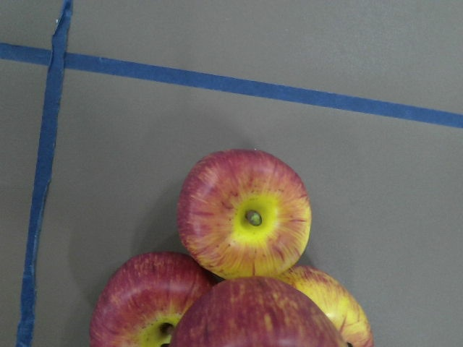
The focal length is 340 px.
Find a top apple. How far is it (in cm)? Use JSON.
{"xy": [244, 212], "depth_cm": 16.1}
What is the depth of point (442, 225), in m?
0.232
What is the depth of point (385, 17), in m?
0.224
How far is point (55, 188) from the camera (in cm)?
20.7
